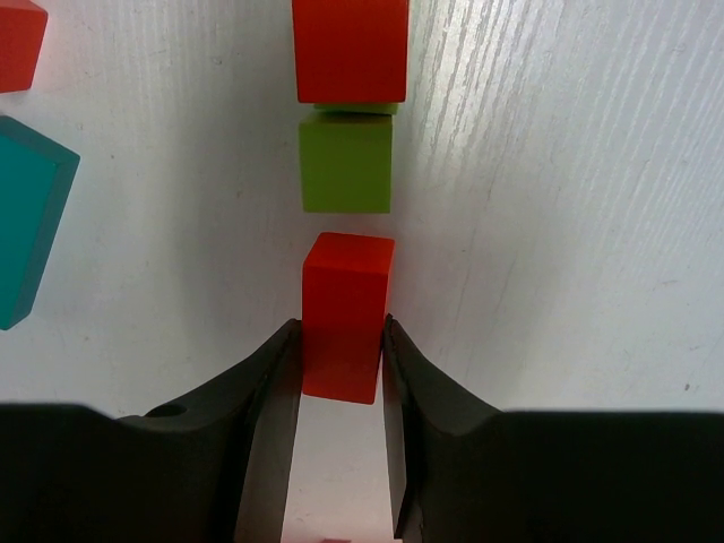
Prompt: Which side of the teal bar @ (39,169) is the red block @ (345,276) on in the image, left or right?
Response: Right.

Prompt: The red block @ (345,276): which way does the red cube @ (24,22) have to move to get there, right or left?
Response: Right.

Prompt: To land on the teal bar @ (39,169), should the red cube @ (24,22) move up or down on screen?
Response: Down.

Prompt: In image coordinates, must the red block @ (345,276) move up or down to reach the teal bar @ (39,169)?
Response: Up.

